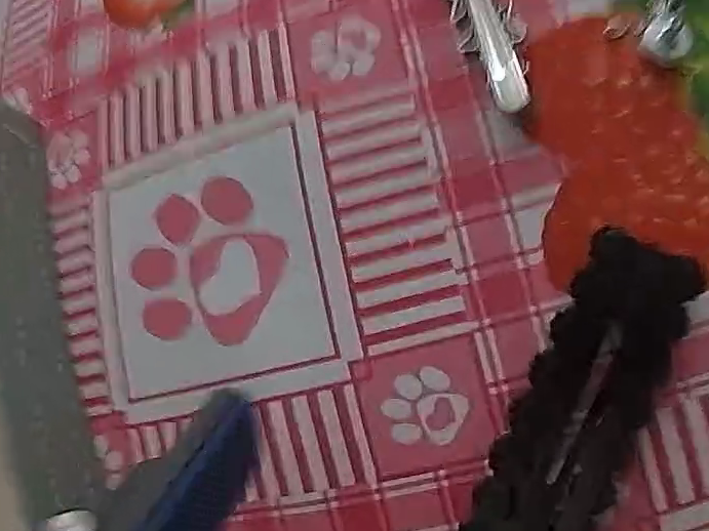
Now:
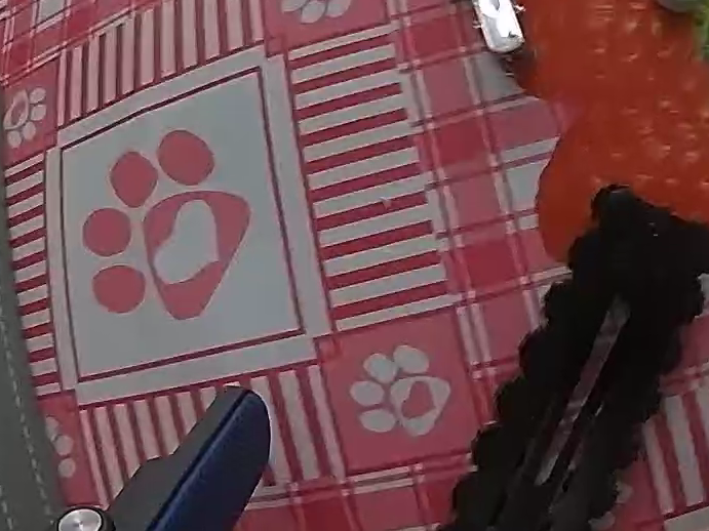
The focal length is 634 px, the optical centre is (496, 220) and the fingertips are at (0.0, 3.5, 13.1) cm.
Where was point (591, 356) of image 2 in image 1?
[591, 374]
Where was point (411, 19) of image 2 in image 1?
[429, 78]
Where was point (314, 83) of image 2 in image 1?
[343, 136]
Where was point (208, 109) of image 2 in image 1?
[246, 157]
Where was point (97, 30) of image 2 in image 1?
[136, 81]
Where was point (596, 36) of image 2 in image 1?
[593, 93]
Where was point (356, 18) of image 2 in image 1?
[379, 77]
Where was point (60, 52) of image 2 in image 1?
[100, 101]
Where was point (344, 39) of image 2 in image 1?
[369, 95]
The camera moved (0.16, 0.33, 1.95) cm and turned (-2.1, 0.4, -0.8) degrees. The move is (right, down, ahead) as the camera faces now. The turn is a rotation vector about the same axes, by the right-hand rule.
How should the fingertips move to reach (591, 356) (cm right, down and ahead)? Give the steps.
Match in image 1: (591, 374)
Lens distortion: small
Without the rotation = (591, 374) rotated by (2.1, -0.4, 0.8) degrees = (584, 351)
Shift in x = 584 - 591 = -7 px, too small to triangulate
Depth by eye ~ 12.0 cm
Right of the camera = (x - centre x) * depth / focal length = (591 - 496) * 12.0 / 634 = 1.8 cm
Down from the camera = (y - centre y) * depth / focal length = (356 - 220) * 12.0 / 634 = 2.6 cm
From the fingertips = (right, down, depth) - fingertips = (1.8, 2.6, 12.0) - (0.0, 3.5, 13.1) = (1.8, -0.9, -1.1) cm
Between the fingers? maybe
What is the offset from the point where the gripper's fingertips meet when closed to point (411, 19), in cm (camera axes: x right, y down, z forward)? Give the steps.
Match in image 1: (429, 78)
Lens distortion: too large to triangulate
Depth by eye ~ 14.1 cm
Right of the camera ~ -2.0 cm
Down from the camera ~ -4.7 cm
From the fingertips = (right, down, depth) - fingertips = (-2.0, -4.7, 14.1) - (0.0, 3.5, 13.1) = (-2.0, -8.2, 1.0) cm
Between the fingers? no
